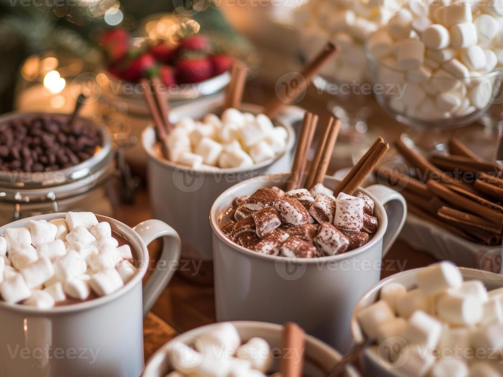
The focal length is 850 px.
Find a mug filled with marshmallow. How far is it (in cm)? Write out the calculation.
Location: (210, 164)
Opposite edges: (155, 215), (262, 114)
Size in pixels = sqrt((262 - 155)**2 + (215 - 114)**2) = 147 px
Actual size ~ 9.3 cm
Depth = focal length * actual size / size in pixels = 850 * 9.3 / 147 = 53.8 cm
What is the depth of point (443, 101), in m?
0.555
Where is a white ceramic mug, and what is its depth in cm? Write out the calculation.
Location: (300, 277)
Opposite edges: (215, 286), (385, 253)
Size in pixels = sqrt((385 - 215)**2 + (286 - 253)**2) = 173 px
Actual size ~ 9.0 cm
Depth = focal length * actual size / size in pixels = 850 * 9.0 / 173 = 44.2 cm
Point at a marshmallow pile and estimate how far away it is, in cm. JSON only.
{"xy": [54, 262], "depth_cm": 42.6}
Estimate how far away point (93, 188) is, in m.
0.551
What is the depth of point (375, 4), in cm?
61.0
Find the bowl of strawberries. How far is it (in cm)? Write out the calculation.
Location: (165, 64)
Opposite edges: (105, 56), (227, 70)
Size in pixels = sqrt((227 - 105)**2 + (70 - 56)**2) = 123 px
Actual size ~ 9.8 cm
Depth = focal length * actual size / size in pixels = 850 * 9.8 / 123 = 67.7 cm
